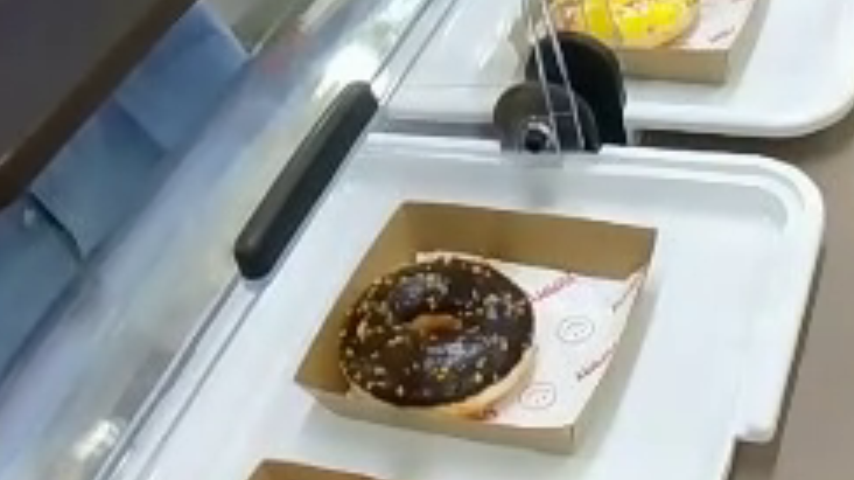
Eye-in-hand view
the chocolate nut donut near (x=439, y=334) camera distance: 589 mm
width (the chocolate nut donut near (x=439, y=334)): 89 mm
